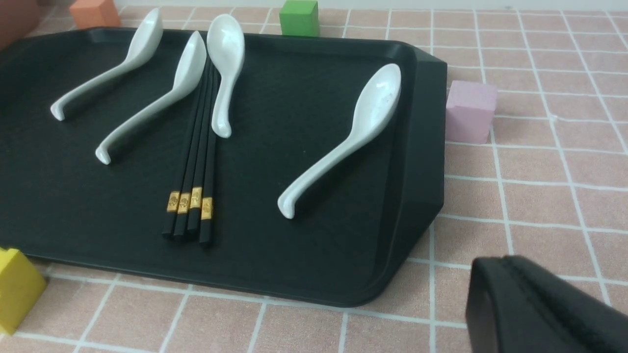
Comparing how far pixel (x=474, y=290) and the yellow cube at pixel (x=14, y=287) are from the camera, the farther is the yellow cube at pixel (x=14, y=287).
The direct distance between the yellow cube at pixel (x=14, y=287) and pixel (x=405, y=193) works out to 262 mm.
The depth at pixel (x=405, y=193) is 300 mm.
In this image, the depth of pixel (x=301, y=14) is roughly 488 mm.
Pixel (x=411, y=19) is at a depth of 570 mm.
The distance between the lens and pixel (x=462, y=338) is 269 mm.
